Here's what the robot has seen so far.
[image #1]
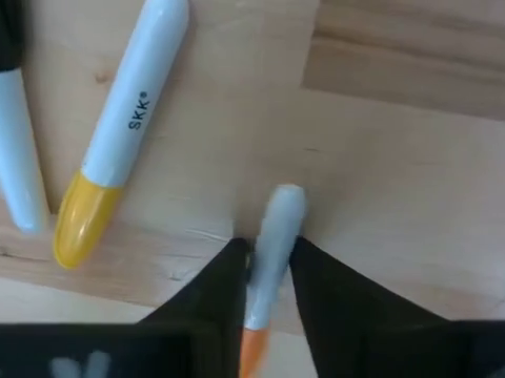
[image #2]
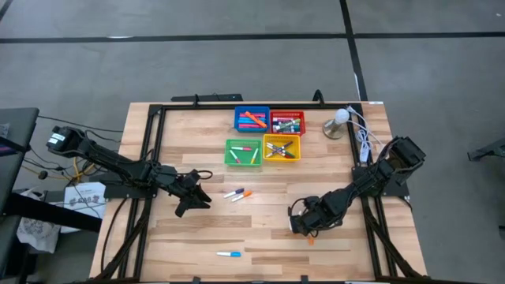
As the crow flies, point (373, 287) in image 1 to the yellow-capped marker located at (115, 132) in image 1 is 67 mm.
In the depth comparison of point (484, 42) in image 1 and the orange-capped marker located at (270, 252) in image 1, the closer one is point (484, 42) in image 1.
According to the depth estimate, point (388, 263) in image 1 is 95 mm from the camera.
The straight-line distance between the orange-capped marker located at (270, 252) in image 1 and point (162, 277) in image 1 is 33 mm.
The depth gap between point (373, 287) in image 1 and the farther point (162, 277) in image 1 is 28 mm.
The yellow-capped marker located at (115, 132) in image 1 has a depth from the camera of 79 mm.
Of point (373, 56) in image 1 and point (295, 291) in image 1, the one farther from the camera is point (295, 291) in image 1.
